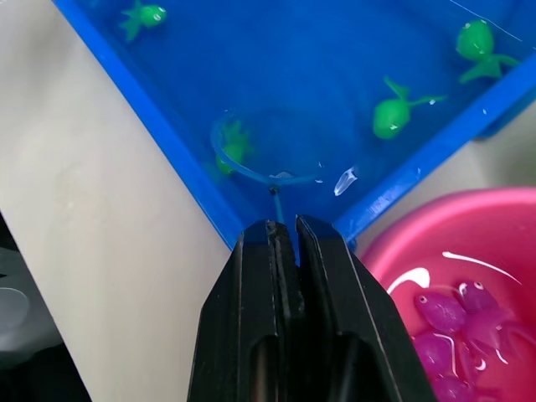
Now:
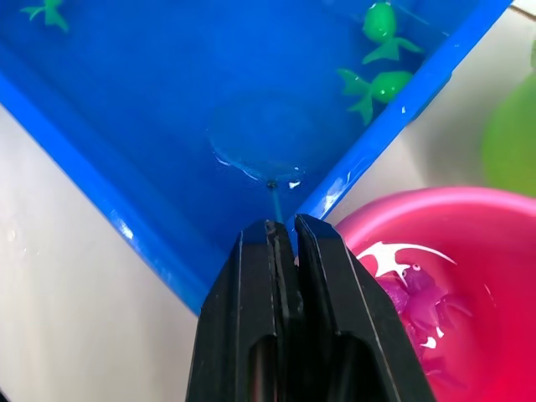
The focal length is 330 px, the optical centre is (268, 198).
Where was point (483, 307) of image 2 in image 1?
out of view
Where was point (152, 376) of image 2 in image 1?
out of view
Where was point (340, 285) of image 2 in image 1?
on the gripper
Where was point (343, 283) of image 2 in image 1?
on the gripper
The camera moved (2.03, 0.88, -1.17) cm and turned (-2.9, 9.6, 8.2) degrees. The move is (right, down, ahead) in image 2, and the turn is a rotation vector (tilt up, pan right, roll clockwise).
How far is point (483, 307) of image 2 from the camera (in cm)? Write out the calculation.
Same point in image 1: out of view, so can't triangulate
Depth ≈ 15.2 cm
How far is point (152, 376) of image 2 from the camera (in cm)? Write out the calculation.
Same point in image 1: out of view, so can't triangulate
Depth ≈ 17.0 cm
